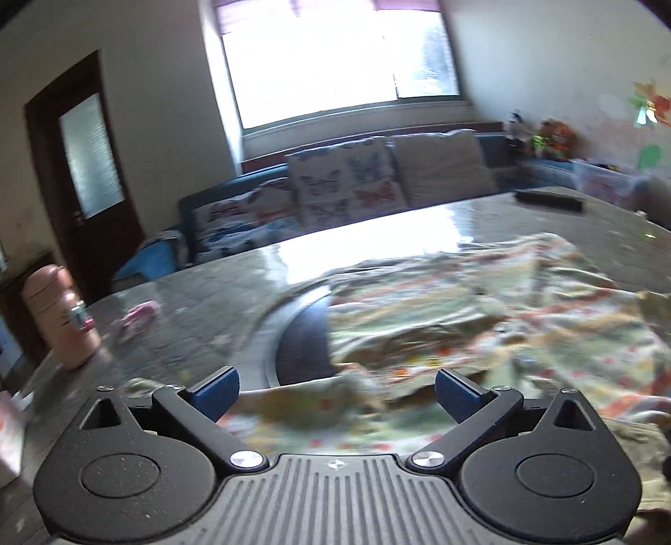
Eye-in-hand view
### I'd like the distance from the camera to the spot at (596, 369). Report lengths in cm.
Maybe 17.6cm.

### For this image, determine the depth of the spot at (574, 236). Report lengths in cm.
Depth: 37.8cm.

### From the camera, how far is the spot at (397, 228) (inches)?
It's 20.9in away.

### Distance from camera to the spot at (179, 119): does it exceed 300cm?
Nope.

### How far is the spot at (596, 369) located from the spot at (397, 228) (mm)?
Somewhere around 407mm.

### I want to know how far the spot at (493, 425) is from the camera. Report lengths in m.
Depth: 0.071m.

